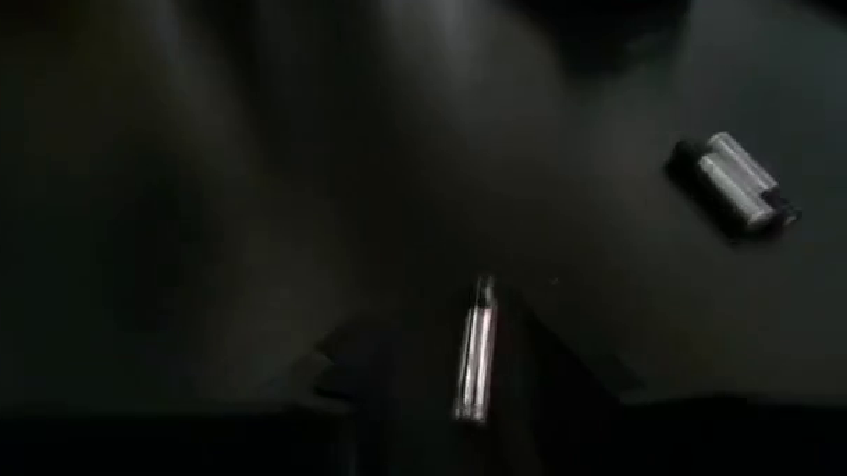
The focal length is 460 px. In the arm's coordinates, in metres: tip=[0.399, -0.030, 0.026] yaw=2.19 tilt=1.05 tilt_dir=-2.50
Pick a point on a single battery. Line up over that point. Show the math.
Single battery: pixel (476, 350)
Spot straight below the gripper: (446, 362)
Offset right in the picture ≈ 0.010 m
Offset up in the picture ≈ 0.003 m
Picture right, in the arm's axes = (cos(yaw), sin(yaw)) = (cos(2.19), sin(2.19)) = (-0.580, 0.814)
Picture up, in the arm's axes = (-sin(yaw), cos(yaw)) = (-0.814, -0.580)
Move = offset right * picture right + offset up * picture up = 0.010 * (-0.580, 0.814) + 0.003 * (-0.814, -0.580) = (-0.008, 0.006) m
New position = tip + move = (0.399, -0.030) + (-0.008, 0.006) = (0.391, -0.024) m
Distance to move = sqrt((-0.008)^2 + 0.006^2) = 0.010 m
Lined up to begin with (within 0.02 m)? 0.010 < 0.02, so yes
